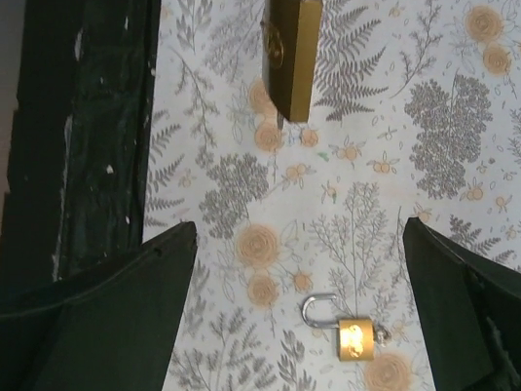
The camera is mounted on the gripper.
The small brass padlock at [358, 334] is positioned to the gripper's right.
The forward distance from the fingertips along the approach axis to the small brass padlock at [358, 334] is 36 mm.
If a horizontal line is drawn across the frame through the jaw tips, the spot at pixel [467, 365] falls below it.
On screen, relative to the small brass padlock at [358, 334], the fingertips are higher.
